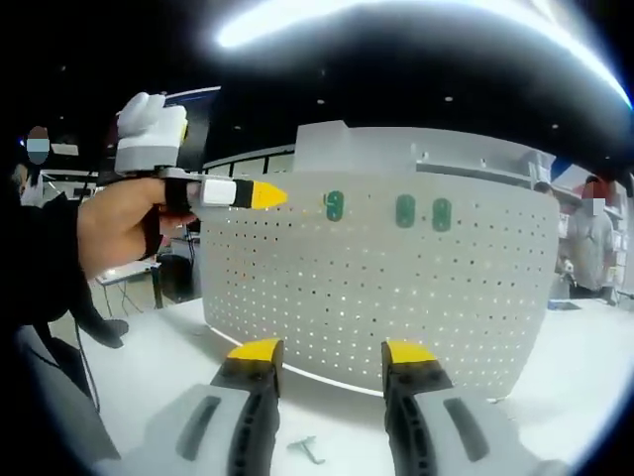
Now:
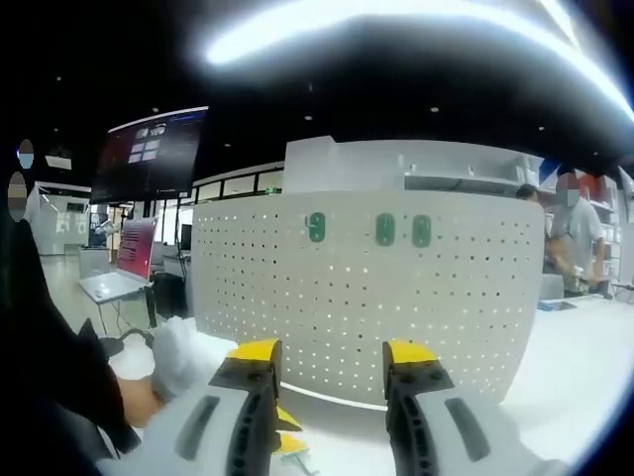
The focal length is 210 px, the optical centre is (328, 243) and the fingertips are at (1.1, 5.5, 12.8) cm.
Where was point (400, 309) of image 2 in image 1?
[417, 294]
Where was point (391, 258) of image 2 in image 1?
[410, 240]
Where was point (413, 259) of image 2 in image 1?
[432, 243]
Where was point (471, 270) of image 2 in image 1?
[488, 258]
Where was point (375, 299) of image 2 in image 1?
[392, 283]
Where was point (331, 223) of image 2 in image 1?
[350, 202]
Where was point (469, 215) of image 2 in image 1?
[489, 202]
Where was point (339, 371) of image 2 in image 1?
[350, 356]
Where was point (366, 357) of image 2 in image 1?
[378, 342]
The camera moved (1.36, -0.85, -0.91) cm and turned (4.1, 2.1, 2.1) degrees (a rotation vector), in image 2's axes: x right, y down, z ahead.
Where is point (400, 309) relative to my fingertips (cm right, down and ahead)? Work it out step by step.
In image 1: (417, 294)
Lens distortion: too large to triangulate
Estimated depth ≈ 27.7 cm
Right of the camera ≈ 10.3 cm
Down from the camera ≈ 9.5 cm
Offset = (right, down, depth) − fingertips = (10.3, 9.5, 27.7) − (1.1, 5.5, 12.8) = (9.2, 4.0, 14.9) cm
Between the fingers? no
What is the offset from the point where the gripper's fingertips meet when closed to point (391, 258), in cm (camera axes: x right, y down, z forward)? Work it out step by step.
In image 1: (410, 240)
Lens distortion: too large to triangulate
Estimated depth ≈ 28.2 cm
Right of the camera ≈ 8.7 cm
Down from the camera ≈ 2.1 cm
Offset = (right, down, depth) − fingertips = (8.7, 2.1, 28.2) − (1.1, 5.5, 12.8) = (7.6, -3.4, 15.4) cm
Between the fingers? no
